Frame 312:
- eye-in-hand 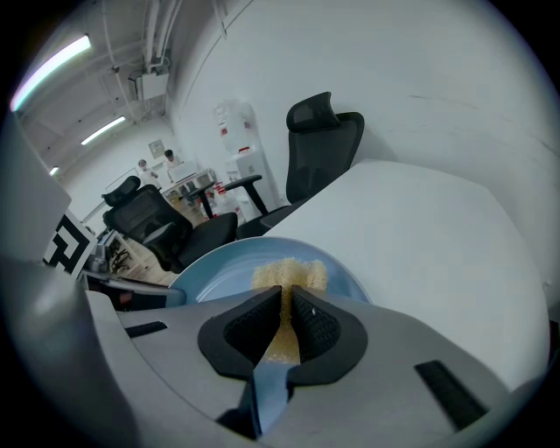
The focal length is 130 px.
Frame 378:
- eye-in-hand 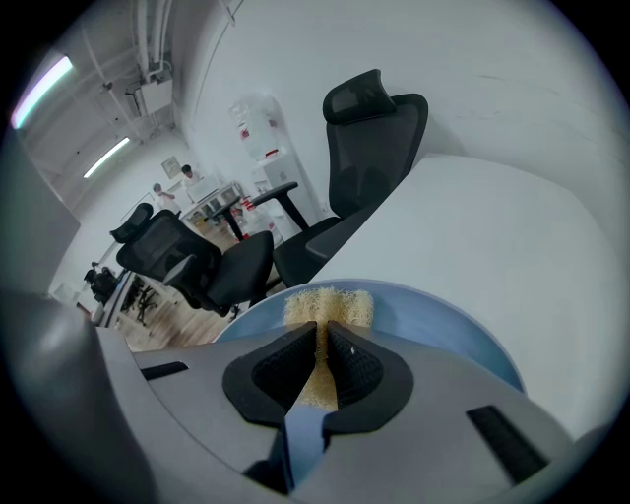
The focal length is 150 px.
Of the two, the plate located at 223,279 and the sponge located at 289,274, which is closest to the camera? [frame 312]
the sponge

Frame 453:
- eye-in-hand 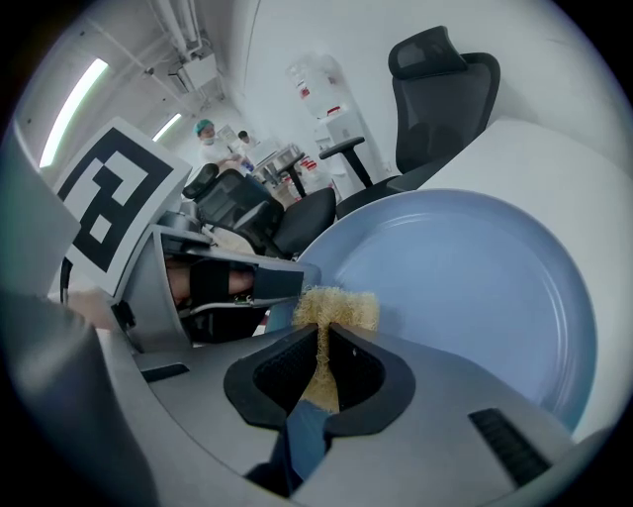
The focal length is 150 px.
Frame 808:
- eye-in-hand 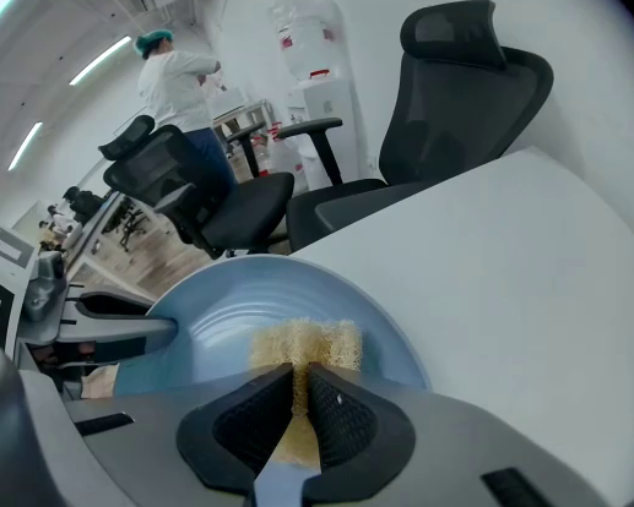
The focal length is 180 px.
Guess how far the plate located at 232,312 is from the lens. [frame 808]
15.0 centimetres

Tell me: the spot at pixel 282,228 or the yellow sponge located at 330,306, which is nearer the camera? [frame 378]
the yellow sponge located at 330,306

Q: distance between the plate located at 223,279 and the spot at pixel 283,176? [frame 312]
108.5 centimetres

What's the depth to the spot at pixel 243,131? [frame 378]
77.8 centimetres

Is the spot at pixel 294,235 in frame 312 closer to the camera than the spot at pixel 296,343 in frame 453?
no

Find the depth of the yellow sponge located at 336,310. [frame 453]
11.5 centimetres

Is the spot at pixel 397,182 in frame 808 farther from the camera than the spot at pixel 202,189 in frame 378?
no

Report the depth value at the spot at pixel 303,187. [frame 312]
79.3 centimetres

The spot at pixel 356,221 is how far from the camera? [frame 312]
22.5 centimetres

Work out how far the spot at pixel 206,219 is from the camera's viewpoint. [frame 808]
90.8 centimetres

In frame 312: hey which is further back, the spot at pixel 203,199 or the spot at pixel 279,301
the spot at pixel 203,199

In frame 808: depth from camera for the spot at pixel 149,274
148.1 centimetres

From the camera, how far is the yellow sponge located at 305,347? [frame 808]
10.7 centimetres

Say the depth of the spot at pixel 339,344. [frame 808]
11.0 centimetres

